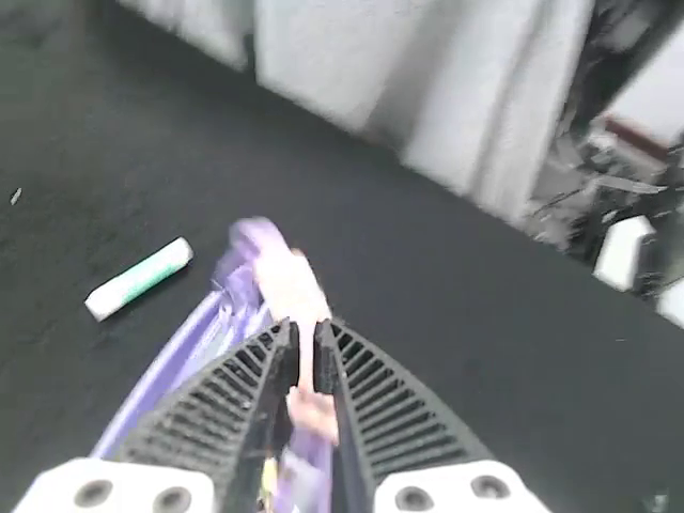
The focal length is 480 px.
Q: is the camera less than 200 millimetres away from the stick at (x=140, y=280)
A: No.
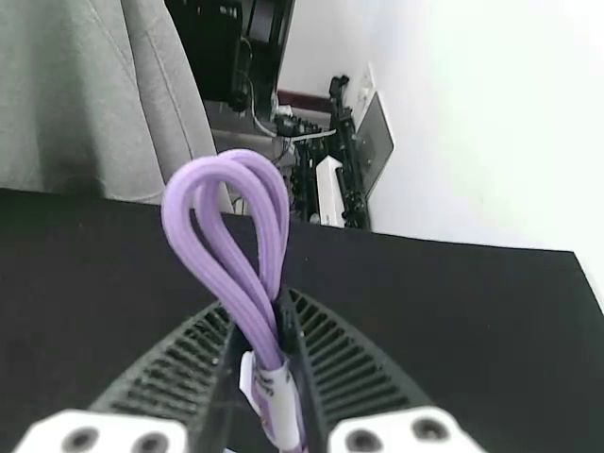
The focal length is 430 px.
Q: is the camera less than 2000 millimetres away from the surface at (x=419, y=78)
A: Yes.
